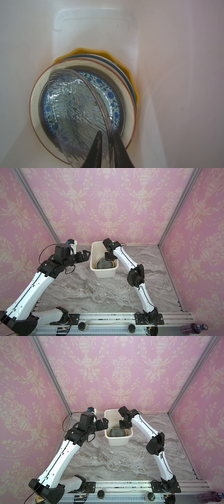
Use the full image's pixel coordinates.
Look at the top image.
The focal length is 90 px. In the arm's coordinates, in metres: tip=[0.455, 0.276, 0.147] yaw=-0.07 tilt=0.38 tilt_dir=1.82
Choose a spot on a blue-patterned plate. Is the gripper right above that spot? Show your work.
Blue-patterned plate: pixel (110, 93)
Where the gripper would land: (110, 108)
Error right in the image ≈ -0.001 m
Error up in the image ≈ 0.025 m
Image right, in the arm's axes = (cos(yaw), sin(yaw)) = (cos(-0.07), sin(-0.07)) = (0.998, -0.070)
Image up, in the arm's axes = (-sin(yaw), cos(yaw)) = (0.070, 0.998)
Move = error right · image right + error up · image up = -0.001 · (0.998, -0.070) + 0.025 · (0.070, 0.998) = (0.001, 0.025) m
New position = tip + move = (0.455, 0.276) + (0.001, 0.025) = (0.456, 0.301) m
Length of the move = √(0.001² + 0.025²) = 0.025 m
Lined up (within 0.02 m)? 0.025 ≥ 0.02, so no
